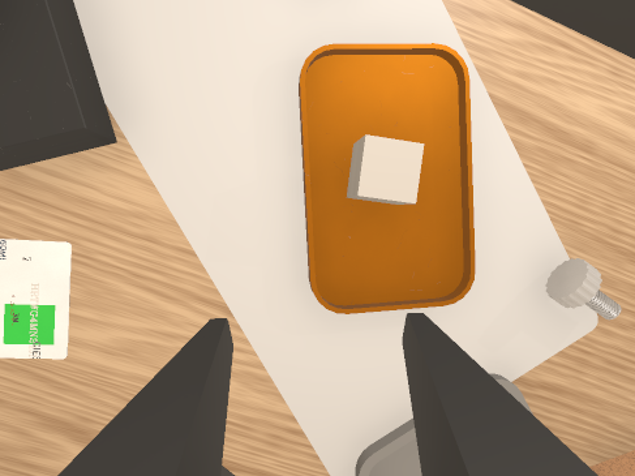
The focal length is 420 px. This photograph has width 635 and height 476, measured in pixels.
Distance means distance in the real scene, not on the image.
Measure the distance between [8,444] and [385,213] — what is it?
327mm

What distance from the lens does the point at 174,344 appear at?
1.054 ft

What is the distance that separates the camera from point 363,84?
0.320m

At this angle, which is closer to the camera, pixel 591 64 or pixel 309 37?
pixel 309 37

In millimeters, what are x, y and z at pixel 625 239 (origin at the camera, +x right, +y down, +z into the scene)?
(265, 1, 359)

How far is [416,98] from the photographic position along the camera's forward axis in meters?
0.326

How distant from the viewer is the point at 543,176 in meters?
0.347

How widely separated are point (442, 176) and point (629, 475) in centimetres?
29.2

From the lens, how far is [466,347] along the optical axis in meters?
0.347

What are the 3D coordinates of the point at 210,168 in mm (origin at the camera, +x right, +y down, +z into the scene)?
(-80, -51, 314)

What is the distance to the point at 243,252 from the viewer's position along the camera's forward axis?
0.321 meters

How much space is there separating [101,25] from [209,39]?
0.247 feet

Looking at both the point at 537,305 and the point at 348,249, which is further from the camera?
the point at 537,305

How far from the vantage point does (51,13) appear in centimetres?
25.0

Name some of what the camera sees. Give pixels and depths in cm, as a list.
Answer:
- tray (380, 235): 32.9 cm
- box (41, 78): 25.0 cm
- bolt (580, 288): 31.5 cm
- cube (385, 170): 28.4 cm
- card (29, 299): 30.6 cm

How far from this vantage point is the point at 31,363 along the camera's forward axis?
1.018ft

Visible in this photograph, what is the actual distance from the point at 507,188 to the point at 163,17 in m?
0.295
